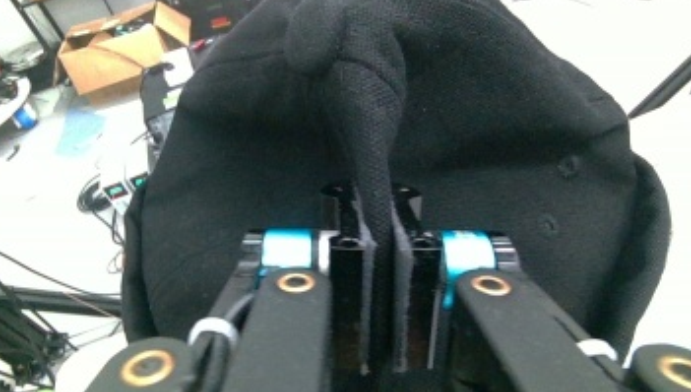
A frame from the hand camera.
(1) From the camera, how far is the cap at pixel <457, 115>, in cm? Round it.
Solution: Around 11cm
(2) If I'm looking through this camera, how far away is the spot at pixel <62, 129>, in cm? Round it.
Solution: Around 212cm
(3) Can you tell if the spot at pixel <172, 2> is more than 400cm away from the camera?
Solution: No
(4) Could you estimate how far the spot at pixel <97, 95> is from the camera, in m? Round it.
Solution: Around 2.21m
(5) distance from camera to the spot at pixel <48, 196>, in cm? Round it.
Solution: Around 174cm
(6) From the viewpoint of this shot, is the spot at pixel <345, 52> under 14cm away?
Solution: Yes
